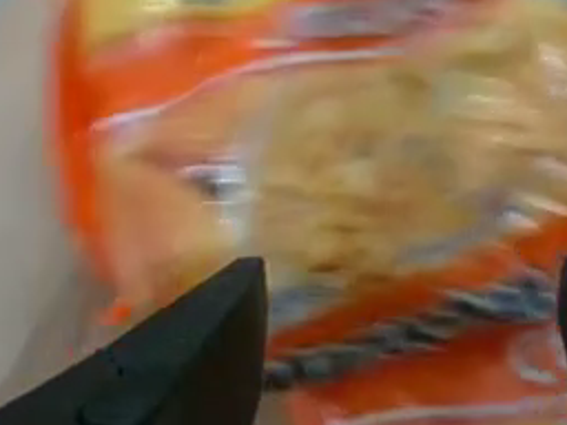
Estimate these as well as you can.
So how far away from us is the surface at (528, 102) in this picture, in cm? 11.6
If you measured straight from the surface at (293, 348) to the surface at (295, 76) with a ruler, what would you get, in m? 0.047
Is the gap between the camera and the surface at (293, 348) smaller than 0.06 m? no
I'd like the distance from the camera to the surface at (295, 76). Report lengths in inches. 4.9
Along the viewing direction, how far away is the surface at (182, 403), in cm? 7.3
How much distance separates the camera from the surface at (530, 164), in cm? 11.5
